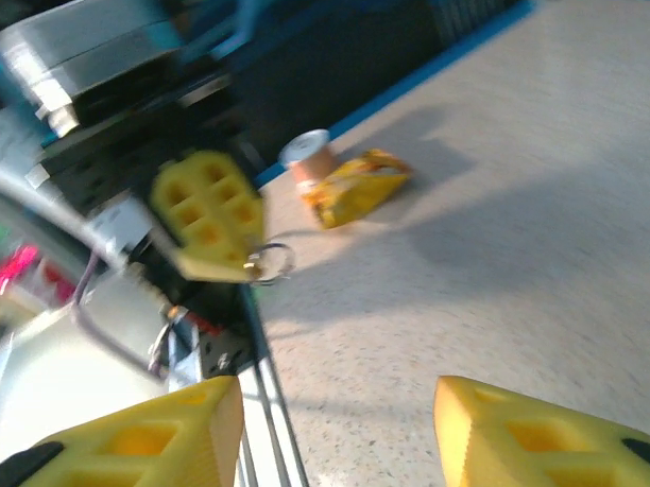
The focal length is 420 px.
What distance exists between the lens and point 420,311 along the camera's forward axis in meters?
0.411

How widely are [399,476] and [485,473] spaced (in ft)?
0.962

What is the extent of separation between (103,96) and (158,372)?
1.460ft

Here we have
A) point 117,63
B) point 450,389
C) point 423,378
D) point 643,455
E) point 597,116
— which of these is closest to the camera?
point 643,455

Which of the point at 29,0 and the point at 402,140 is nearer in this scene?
the point at 29,0

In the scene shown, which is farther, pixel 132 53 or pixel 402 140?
pixel 402 140

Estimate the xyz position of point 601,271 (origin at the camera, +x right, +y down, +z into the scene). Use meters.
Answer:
(0.239, 0.024, 0.352)

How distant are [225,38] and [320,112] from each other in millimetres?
208

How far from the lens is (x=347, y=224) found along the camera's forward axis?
55.8 cm

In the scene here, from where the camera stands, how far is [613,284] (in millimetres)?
340

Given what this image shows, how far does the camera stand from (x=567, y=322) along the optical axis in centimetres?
33.7

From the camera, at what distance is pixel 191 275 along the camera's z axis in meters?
0.196

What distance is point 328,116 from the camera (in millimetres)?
790

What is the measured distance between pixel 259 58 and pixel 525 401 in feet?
2.375

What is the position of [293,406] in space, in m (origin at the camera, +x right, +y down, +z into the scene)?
(-0.030, 0.159, 0.404)

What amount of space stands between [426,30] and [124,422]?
0.839m

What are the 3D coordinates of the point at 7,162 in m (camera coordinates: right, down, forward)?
(-0.320, -0.082, 0.421)

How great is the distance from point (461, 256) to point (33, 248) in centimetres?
69.6

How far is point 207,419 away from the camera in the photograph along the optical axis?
0.072 metres

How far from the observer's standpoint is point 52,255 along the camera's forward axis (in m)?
0.715

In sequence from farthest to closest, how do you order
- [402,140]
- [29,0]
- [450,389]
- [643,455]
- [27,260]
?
[27,260], [402,140], [29,0], [450,389], [643,455]

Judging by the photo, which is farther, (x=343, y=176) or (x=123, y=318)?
(x=123, y=318)

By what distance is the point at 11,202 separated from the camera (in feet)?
2.139
